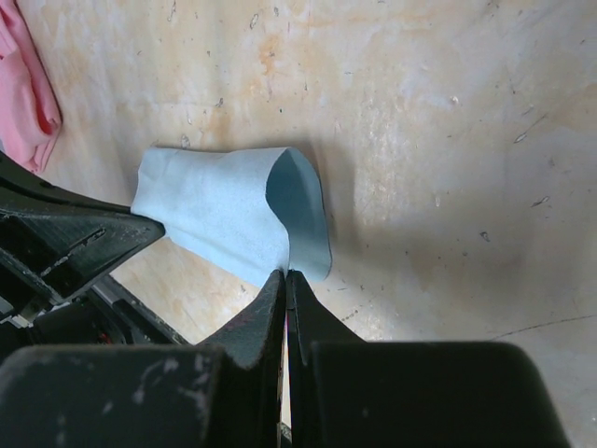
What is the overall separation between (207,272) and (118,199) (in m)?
0.129

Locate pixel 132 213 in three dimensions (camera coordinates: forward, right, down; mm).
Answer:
(234, -106, -9)

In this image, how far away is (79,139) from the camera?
33.1 centimetres

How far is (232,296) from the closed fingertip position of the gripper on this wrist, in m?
0.085

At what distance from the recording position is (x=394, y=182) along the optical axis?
0.407 feet

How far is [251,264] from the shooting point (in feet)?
0.532

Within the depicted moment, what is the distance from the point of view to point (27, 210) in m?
0.210

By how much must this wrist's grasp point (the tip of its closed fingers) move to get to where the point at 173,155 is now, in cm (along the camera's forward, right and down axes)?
(5.6, -6.7, -6.0)

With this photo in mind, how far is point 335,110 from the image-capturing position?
0.431ft

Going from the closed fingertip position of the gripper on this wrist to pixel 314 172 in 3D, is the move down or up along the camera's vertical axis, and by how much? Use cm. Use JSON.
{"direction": "up", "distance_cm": 4.2}

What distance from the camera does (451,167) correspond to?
10.9 cm

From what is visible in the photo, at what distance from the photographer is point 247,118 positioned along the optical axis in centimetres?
16.5

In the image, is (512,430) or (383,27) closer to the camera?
(512,430)

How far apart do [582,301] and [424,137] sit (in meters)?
0.062

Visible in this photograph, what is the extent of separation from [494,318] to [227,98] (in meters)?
0.142

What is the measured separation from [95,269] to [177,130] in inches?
4.29

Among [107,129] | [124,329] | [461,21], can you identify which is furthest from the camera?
[124,329]

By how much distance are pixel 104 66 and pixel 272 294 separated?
0.230 m

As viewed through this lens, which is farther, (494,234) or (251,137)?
(251,137)

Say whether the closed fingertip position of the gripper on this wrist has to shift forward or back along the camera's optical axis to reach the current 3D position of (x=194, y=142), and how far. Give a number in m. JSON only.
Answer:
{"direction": "forward", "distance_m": 0.052}

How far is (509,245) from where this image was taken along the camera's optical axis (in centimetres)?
10.4

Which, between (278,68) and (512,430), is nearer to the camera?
(512,430)

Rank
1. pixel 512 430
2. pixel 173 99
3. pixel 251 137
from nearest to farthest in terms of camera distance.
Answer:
pixel 512 430 < pixel 251 137 < pixel 173 99

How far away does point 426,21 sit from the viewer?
0.101 meters

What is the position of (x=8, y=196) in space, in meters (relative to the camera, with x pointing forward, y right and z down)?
(0.212, -0.170, -0.018)

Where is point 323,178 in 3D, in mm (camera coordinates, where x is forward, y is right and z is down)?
(145, 10, -19)

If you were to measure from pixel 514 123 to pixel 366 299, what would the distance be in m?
0.083
